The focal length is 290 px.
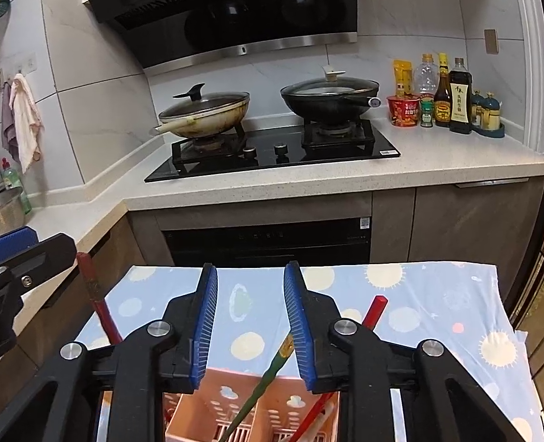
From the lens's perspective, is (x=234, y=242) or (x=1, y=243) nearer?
(x=1, y=243)

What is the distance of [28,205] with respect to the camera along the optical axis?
792 millimetres

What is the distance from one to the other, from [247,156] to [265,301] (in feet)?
1.630

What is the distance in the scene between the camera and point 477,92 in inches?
32.70

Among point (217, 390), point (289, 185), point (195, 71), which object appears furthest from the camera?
point (195, 71)

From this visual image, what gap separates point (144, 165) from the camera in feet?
3.323

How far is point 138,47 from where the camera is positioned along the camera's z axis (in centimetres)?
94.1

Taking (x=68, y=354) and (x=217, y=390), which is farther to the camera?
(x=217, y=390)

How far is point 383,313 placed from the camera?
395 mm

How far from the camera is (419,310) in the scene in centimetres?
38.6

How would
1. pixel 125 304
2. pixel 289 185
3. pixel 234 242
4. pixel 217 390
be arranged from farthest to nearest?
pixel 234 242
pixel 289 185
pixel 125 304
pixel 217 390

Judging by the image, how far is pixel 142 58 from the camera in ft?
3.262

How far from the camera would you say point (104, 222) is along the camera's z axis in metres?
0.674

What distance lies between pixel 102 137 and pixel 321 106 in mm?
723

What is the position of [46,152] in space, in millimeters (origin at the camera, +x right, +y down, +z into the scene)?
(-715, -206, 716)

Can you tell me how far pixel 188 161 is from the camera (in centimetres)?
92.1

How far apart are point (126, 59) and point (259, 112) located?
23.86 inches

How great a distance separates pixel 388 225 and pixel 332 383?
29.07 inches

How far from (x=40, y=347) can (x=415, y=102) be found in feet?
4.361

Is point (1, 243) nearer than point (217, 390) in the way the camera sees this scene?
Yes

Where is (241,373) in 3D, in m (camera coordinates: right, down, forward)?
(-0.021, 0.116, 0.201)

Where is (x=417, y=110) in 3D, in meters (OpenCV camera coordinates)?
(0.550, -0.398, 0.949)

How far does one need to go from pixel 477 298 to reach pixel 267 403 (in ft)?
1.195
